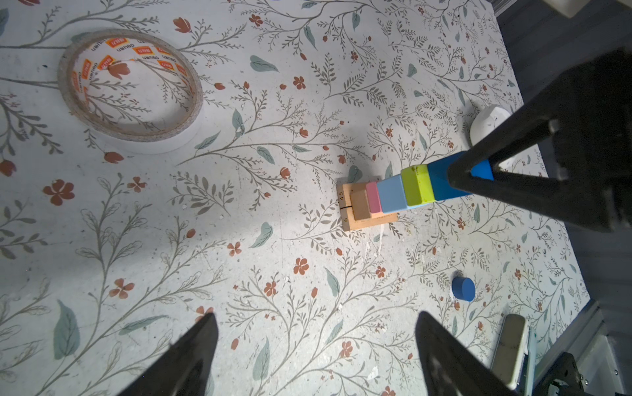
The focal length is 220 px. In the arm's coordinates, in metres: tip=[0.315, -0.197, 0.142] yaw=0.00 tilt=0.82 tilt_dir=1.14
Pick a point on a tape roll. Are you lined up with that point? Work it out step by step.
Tape roll: pixel (136, 51)
Spot straight below the gripper: (257, 290)
Error right in the image ≈ -0.119 m
Error up in the image ≈ 0.189 m
Image right, in the arm's axes = (cos(yaw), sin(yaw)) = (cos(0.00), sin(0.00)) = (1.000, 0.000)
Image up, in the arm's axes = (-sin(yaw), cos(yaw)) = (0.000, 1.000)
Move = error right × image right + error up × image up = -0.119 × (1.000, 0.000) + 0.189 × (0.000, 1.000) = (-0.119, 0.189) m
Goal = tip + move = (0.315, -0.197) + (-0.119, 0.189) = (0.196, -0.008) m
Length of the move = √((-0.119)² + 0.189²) = 0.223 m
Lined up (within 0.02 m)? 0.223 ≥ 0.02, so no
